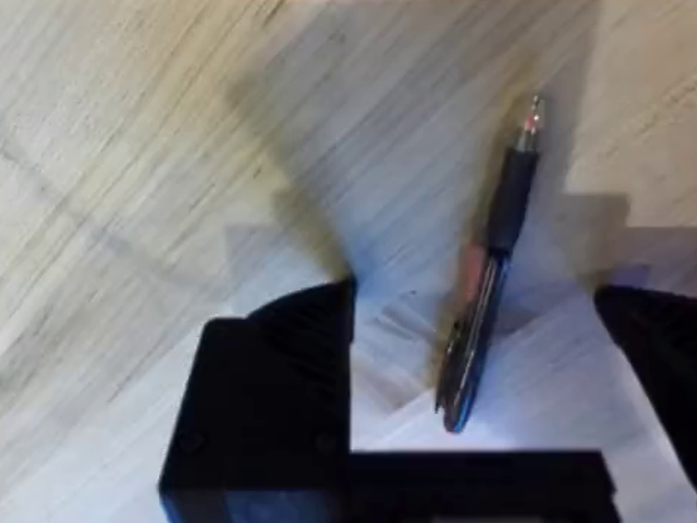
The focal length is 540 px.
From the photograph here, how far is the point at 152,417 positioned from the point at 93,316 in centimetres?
5.6

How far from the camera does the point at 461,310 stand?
209 mm

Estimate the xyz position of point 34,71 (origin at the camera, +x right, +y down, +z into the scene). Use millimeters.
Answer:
(-96, -58, 166)

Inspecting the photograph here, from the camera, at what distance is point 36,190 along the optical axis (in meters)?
0.186

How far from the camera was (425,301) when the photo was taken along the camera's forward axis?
0.681 feet

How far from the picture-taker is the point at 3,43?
0.162 meters

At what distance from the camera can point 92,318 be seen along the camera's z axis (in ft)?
0.695

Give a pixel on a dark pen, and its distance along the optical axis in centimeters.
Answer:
(509, 205), 17.8 centimeters

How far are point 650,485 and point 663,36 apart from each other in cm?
21.2

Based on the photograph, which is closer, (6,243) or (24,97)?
(24,97)

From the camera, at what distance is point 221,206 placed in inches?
7.41

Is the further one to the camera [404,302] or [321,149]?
[404,302]

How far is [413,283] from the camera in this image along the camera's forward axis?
20.4 centimetres

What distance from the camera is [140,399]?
23.3 cm

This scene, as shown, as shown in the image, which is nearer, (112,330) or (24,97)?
(24,97)

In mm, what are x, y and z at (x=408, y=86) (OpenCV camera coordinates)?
(19, -55, 168)

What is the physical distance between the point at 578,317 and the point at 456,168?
8.2cm

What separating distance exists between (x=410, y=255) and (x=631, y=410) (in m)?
0.129
